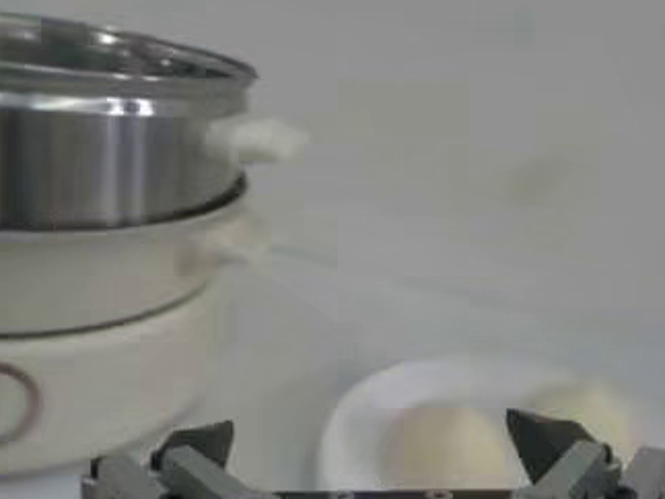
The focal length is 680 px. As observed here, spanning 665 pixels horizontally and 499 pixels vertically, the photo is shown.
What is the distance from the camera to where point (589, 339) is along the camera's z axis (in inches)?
27.61

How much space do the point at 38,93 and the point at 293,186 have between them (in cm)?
45.2

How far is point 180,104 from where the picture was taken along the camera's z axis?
0.314 m

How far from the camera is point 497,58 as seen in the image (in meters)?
0.659

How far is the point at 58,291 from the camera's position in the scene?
30.9 cm

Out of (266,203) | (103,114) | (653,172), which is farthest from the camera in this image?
(266,203)

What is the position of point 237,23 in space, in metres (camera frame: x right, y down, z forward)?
(-0.096, -0.229, 0.700)

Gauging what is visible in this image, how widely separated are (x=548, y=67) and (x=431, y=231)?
7.70 inches

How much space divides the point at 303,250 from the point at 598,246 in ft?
0.996

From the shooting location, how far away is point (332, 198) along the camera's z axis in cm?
71.6

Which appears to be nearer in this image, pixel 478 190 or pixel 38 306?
pixel 38 306

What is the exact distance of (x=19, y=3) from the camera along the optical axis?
2.417 feet

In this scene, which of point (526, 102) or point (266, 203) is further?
point (266, 203)

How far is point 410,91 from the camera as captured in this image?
681mm

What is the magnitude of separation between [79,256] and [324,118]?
431mm

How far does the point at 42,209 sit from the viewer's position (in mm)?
290

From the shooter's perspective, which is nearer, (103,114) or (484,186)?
(103,114)

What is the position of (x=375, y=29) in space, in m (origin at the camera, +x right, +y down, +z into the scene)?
(0.043, -0.216, 0.675)

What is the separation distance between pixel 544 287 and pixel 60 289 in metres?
0.518

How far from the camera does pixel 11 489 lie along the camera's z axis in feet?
1.177

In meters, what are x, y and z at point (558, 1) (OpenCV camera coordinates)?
(0.213, -0.232, 0.638)

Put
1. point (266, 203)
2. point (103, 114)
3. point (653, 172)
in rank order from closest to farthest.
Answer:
point (103, 114)
point (653, 172)
point (266, 203)

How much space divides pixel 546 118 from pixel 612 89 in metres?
0.065
